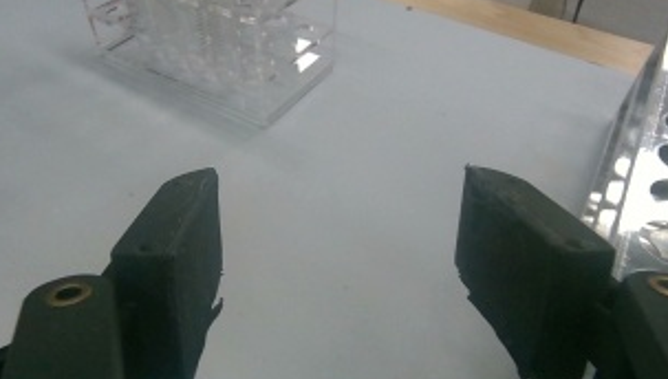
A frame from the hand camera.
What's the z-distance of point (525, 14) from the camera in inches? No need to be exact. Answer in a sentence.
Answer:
The depth is 18 inches.
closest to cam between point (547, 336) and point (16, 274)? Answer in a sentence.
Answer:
Point (547, 336) is closest.
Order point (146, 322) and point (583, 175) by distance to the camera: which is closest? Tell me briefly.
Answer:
Point (146, 322), it seems.
